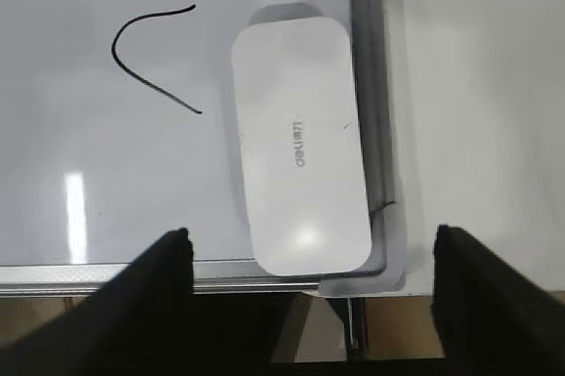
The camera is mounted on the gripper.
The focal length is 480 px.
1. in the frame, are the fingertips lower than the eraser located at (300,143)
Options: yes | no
yes
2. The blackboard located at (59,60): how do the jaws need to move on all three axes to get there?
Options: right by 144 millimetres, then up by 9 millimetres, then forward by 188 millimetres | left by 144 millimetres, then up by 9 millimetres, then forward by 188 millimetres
left by 144 millimetres, then up by 9 millimetres, then forward by 188 millimetres
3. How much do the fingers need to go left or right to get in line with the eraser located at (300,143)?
left by 3 millimetres
